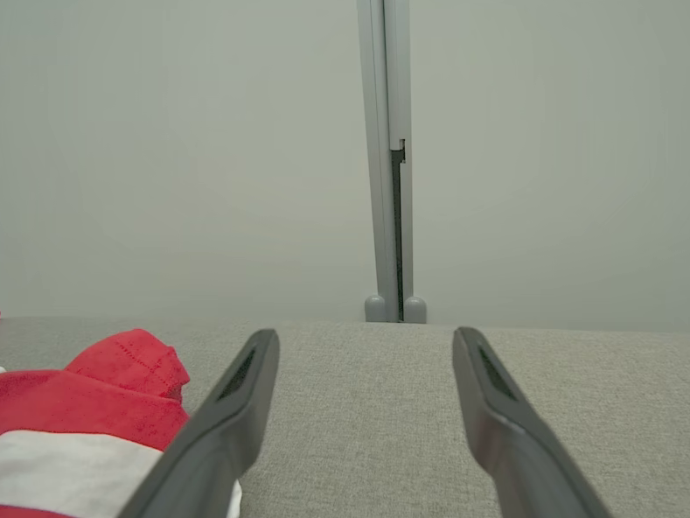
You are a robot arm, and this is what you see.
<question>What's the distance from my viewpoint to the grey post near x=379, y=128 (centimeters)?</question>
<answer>Around 67.0 cm.</answer>
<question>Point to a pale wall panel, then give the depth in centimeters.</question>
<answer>x=61, y=128, 77.4 cm</answer>
